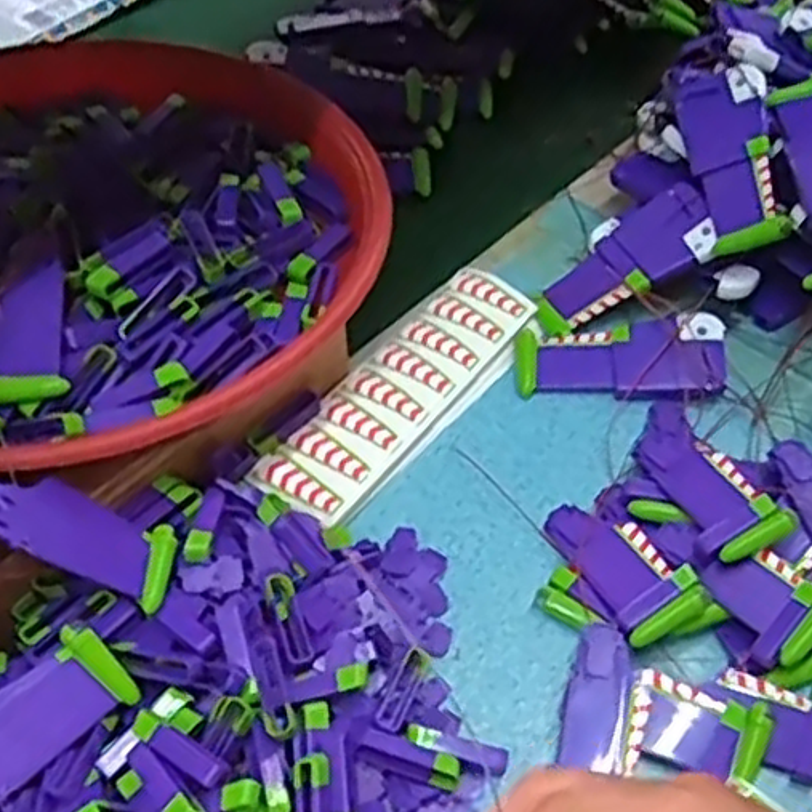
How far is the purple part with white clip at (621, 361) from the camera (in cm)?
56.4
